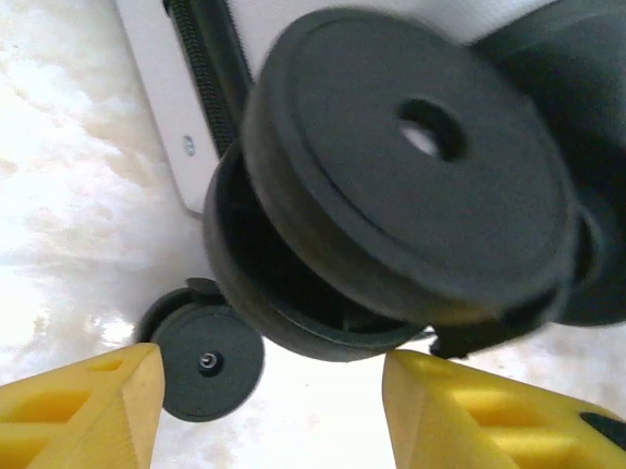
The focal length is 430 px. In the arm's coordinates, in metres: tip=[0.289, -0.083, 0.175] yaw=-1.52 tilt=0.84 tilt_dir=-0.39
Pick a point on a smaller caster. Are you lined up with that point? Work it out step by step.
Smaller caster: pixel (206, 366)
Spot straight below the gripper: (143, 347)
Offset right in the picture: about 0.022 m
Offset up in the picture: about -0.007 m
Picture right, in the arm's axes = (cos(yaw), sin(yaw)) = (cos(-1.52), sin(-1.52)) = (0.051, -0.999)
Picture up, in the arm's axes = (-sin(yaw), cos(yaw)) = (0.999, 0.051)
Move = offset right * picture right + offset up * picture up = 0.022 * (0.051, -0.999) + (-0.007) * (0.999, 0.051) = (-0.006, -0.022) m
Target = tip + move = (0.289, -0.083) + (-0.006, -0.022) = (0.283, -0.105) m
Distance to move = sqrt((-0.006)^2 + (-0.022)^2) = 0.023 m
Lined up (within 0.02 m)? 0.023 >= 0.02, so no
